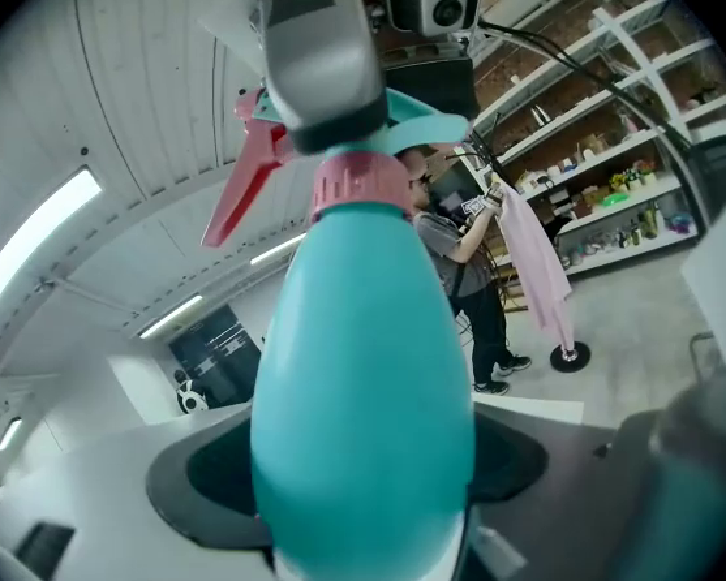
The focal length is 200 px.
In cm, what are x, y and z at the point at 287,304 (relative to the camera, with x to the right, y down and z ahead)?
(-3.1, 0.5, 7.8)

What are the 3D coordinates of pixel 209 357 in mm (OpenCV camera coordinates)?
(-3844, 1626, 3955)

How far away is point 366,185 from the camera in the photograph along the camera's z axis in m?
0.085

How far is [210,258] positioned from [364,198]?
4114mm

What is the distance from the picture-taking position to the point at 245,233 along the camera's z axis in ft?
10.745

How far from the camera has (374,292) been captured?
70 millimetres

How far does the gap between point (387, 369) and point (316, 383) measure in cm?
2.4

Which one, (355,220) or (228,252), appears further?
(228,252)

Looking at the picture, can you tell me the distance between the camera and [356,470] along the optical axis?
0.047 metres

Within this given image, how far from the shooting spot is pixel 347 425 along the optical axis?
0.171 feet

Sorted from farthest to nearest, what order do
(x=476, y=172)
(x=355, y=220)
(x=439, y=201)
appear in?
(x=439, y=201) > (x=476, y=172) > (x=355, y=220)

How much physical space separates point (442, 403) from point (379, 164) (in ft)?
0.346

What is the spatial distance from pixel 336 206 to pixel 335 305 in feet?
0.156

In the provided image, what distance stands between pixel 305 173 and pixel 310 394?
3.608 m

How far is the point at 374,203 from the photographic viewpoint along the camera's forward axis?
0.085 meters

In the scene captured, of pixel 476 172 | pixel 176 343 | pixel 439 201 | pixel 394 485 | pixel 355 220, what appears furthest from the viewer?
pixel 176 343

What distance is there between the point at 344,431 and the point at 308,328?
0.119 ft

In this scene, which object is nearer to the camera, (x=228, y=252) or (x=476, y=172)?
(x=476, y=172)

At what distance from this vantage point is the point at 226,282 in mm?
3892

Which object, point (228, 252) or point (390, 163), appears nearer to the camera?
point (390, 163)

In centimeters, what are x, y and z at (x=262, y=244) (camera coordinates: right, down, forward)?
(-211.5, -100.9, 386.3)

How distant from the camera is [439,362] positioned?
0.219ft

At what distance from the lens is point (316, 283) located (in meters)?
0.075
